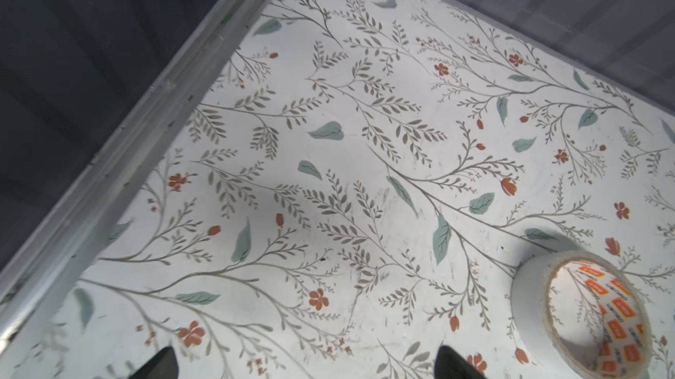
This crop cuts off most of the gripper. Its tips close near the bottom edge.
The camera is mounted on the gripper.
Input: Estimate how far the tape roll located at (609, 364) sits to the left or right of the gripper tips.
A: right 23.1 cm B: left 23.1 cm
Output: A
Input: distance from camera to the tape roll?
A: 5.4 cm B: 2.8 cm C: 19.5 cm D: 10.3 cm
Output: C
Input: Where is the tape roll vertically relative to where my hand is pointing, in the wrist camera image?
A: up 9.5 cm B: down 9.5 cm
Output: B
